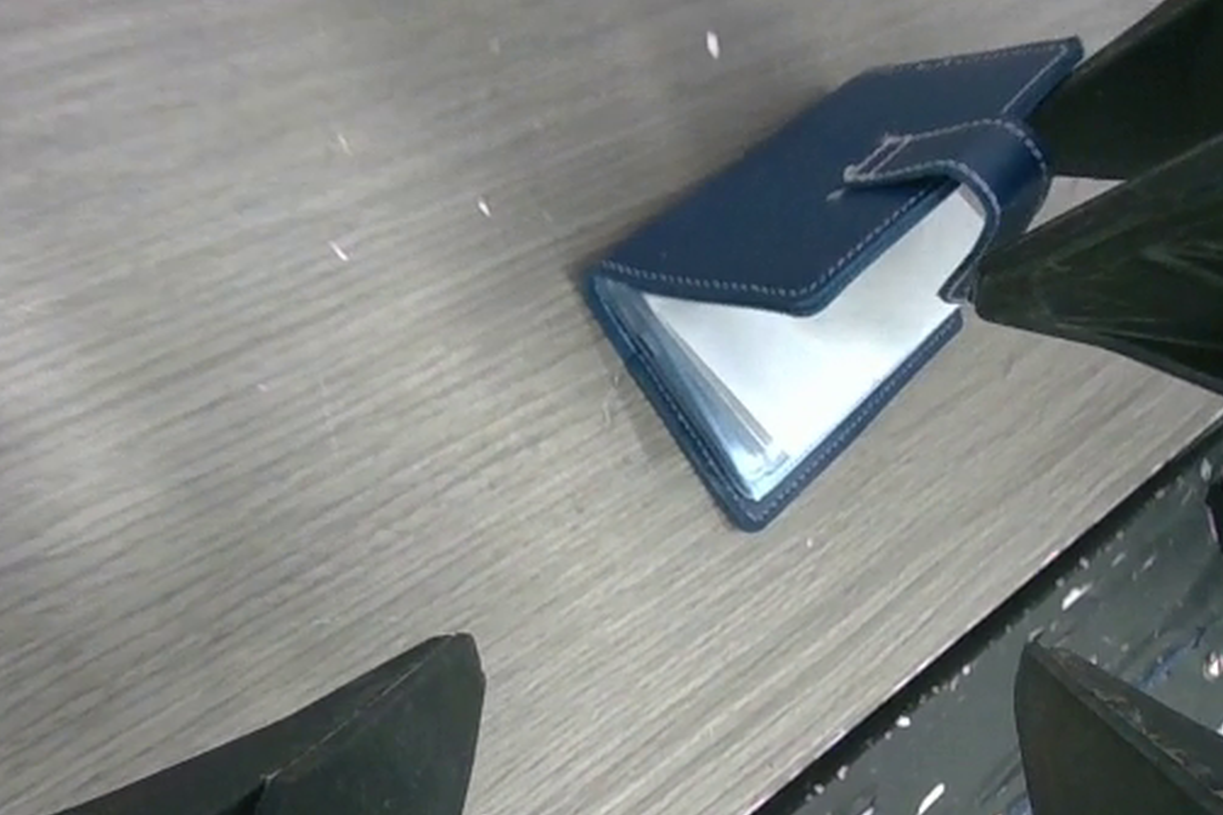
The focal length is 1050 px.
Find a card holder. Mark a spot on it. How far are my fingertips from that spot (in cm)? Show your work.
Where the fingertips would meet: pixel (740, 666), depth ≈ 14.9 cm
Card holder: pixel (774, 300), depth ≈ 20.9 cm
Forward = object depth − fingertip depth = 20.9 − 14.9 = 6.0 cm
Right of the fingertips ≈ 0.5 cm
Down from the fingertips ≈ -6.5 cm
Straight-line distance = √(forward² + right² + down²) = √(6.0² + 0.5² + (-6.5)²) = 8.9 cm
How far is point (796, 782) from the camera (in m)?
0.308
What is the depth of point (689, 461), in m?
0.272
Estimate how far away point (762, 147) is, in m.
0.272
